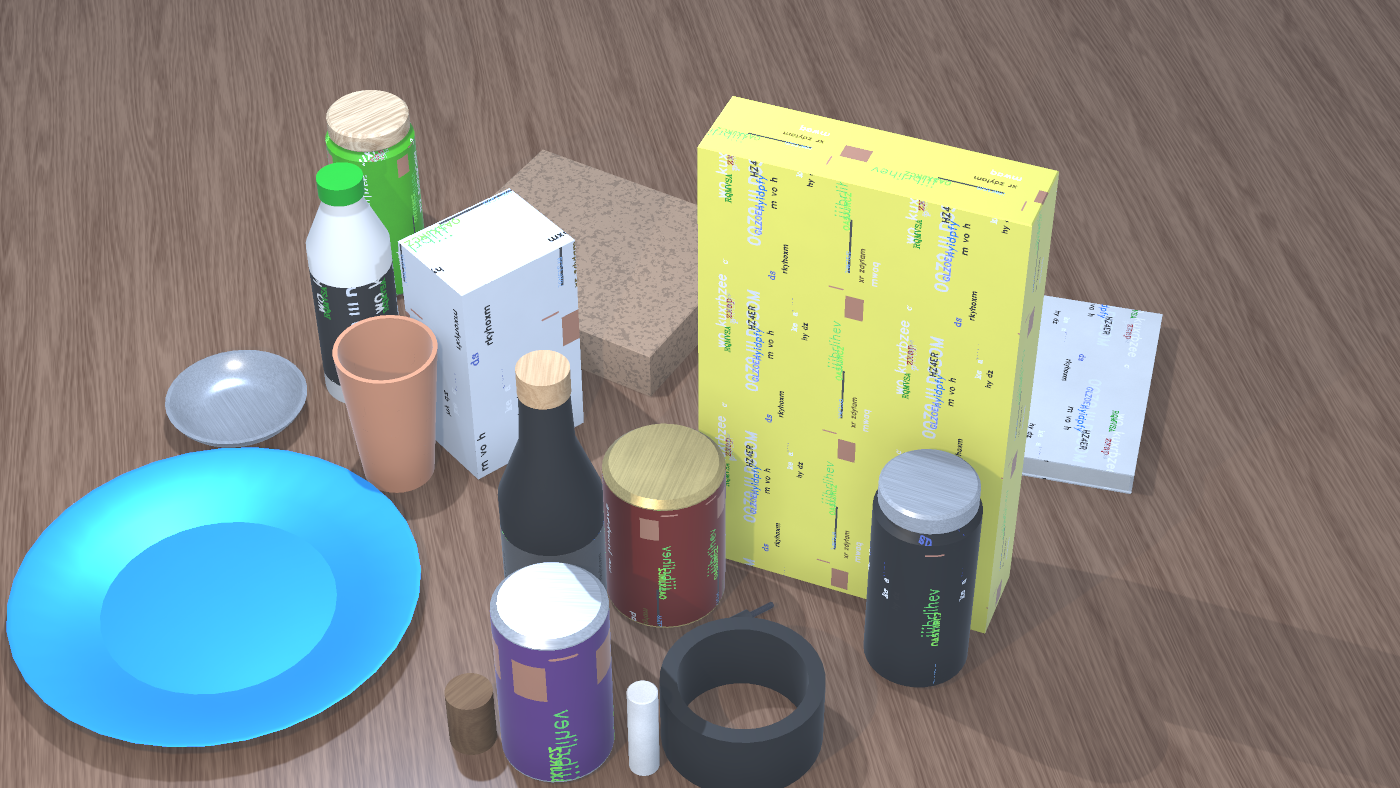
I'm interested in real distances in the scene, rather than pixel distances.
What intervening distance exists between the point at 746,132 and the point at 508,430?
33.3cm

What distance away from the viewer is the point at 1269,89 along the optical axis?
1883mm

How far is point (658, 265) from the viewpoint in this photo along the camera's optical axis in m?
1.660

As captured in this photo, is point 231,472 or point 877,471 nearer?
point 877,471

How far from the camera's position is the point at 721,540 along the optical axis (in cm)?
143.2

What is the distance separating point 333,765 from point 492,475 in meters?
0.255

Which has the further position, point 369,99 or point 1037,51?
point 1037,51

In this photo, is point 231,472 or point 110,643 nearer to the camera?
point 110,643

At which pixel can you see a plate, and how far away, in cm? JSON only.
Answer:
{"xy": [213, 597], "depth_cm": 146.9}

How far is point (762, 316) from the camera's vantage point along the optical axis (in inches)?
53.27

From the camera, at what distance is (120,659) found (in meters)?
1.431

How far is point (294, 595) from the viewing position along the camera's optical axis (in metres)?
1.470

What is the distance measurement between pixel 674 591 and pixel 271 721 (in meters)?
0.250

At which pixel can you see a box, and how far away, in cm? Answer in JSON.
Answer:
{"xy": [862, 330], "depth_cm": 133.0}

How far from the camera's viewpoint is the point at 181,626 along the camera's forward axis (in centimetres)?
145.1

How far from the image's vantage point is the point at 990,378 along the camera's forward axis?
1.316m

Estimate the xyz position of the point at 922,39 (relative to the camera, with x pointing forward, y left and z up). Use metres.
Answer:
(1.938, -0.183, 0.291)

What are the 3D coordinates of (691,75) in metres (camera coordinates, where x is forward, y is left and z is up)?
(1.900, 0.007, 0.256)

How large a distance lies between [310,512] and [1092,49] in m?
0.788
